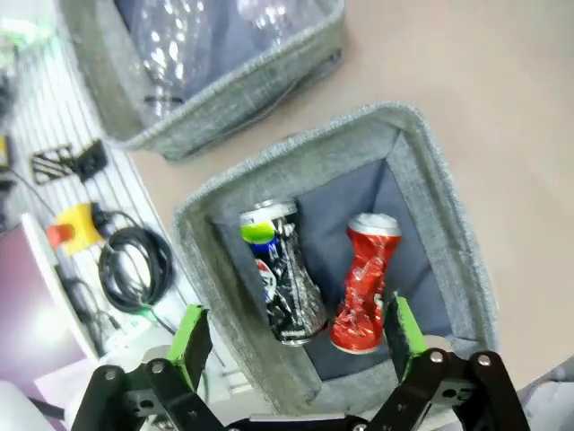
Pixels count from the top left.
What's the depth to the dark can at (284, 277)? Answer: 11.1 inches
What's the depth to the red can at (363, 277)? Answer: 10.7 inches
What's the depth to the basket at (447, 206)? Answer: 9.6 inches
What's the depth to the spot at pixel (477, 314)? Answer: 10.9 inches
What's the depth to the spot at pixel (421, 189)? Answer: 11.2 inches
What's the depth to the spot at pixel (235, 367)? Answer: 20.6 inches
